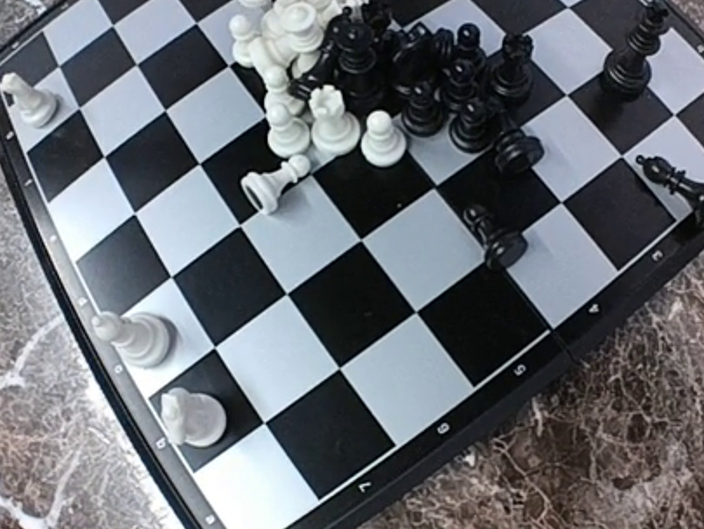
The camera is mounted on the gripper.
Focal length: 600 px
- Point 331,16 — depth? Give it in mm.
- 207 mm
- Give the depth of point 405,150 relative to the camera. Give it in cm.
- 21.2 cm
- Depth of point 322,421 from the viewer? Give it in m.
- 0.192 m
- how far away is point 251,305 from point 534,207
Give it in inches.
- 4.1 in
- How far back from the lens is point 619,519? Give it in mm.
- 185 mm
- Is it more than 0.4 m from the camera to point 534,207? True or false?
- False
